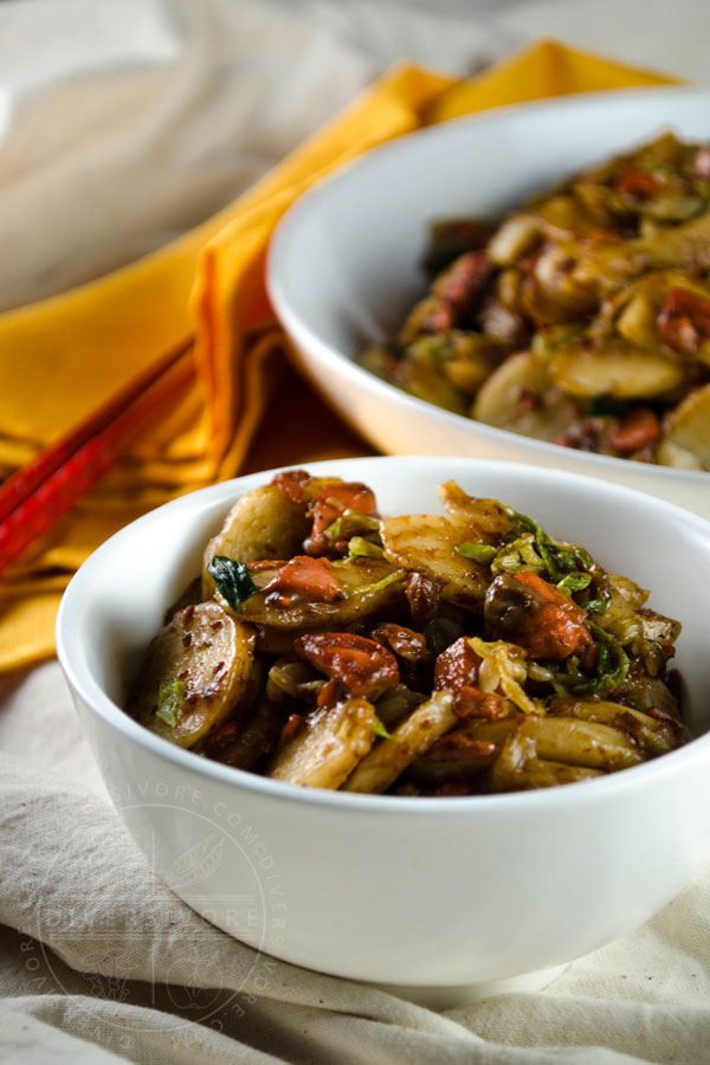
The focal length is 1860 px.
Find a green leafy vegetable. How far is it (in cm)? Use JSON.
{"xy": [548, 548], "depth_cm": 42.4}
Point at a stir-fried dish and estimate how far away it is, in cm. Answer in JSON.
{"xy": [406, 650], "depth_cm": 39.6}
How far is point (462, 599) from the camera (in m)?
0.410
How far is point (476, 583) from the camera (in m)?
0.412
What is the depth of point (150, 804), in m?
0.376
